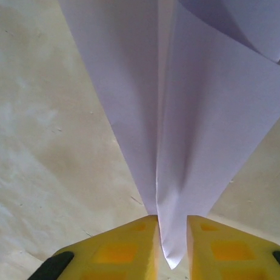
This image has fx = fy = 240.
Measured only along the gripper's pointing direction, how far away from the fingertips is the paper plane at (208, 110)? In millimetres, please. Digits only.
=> 16
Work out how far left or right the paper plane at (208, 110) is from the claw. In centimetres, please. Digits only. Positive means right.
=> 1.3
